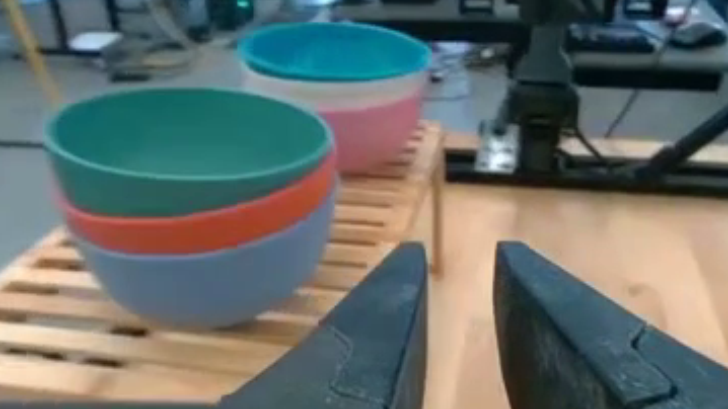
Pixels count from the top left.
Operator: Right or left: which way to slide the gripper toward the teal bowl at pixel x=187, y=140?
Robot: left
Operator: From this vantage point, how far off is the teal bowl at pixel x=187, y=140?
Robot: 418mm
